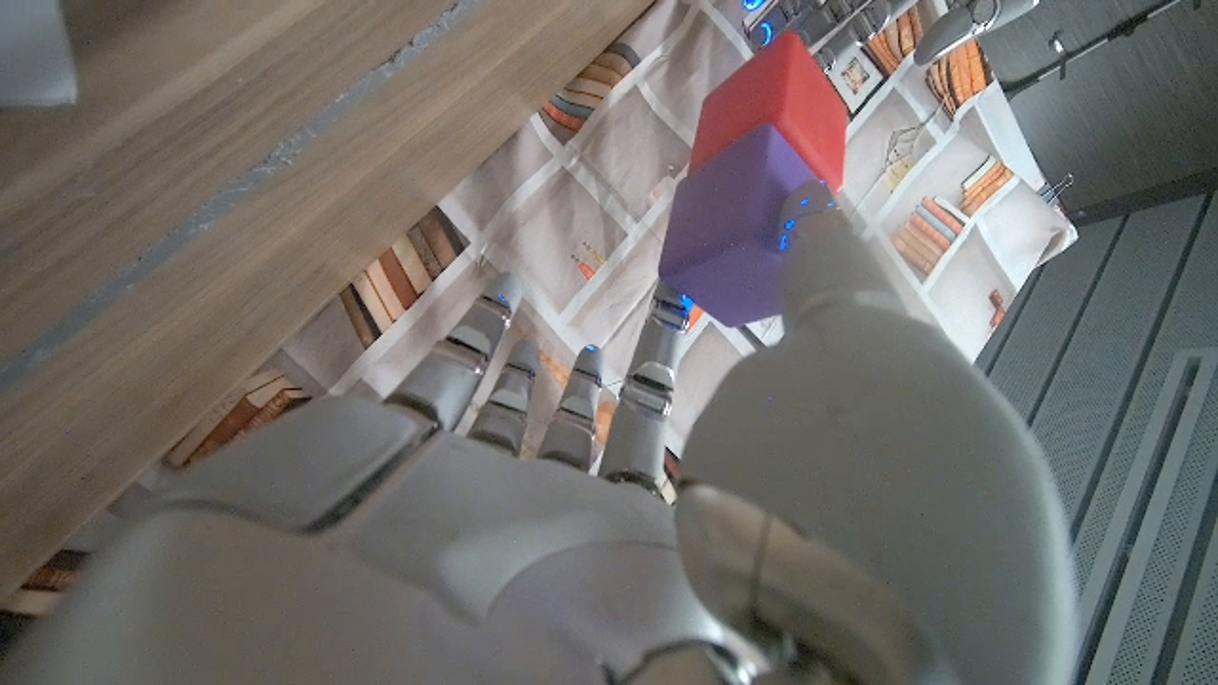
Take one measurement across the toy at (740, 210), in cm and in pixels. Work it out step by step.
Real size ≈ 8.9 cm
Endpoints: (696, 303), (813, 59)
Apparent size = √((813 - 696)² + (303 - 59)²) = 271 px
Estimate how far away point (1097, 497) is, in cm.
111.7
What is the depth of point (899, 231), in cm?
74.8
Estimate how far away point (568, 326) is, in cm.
58.7
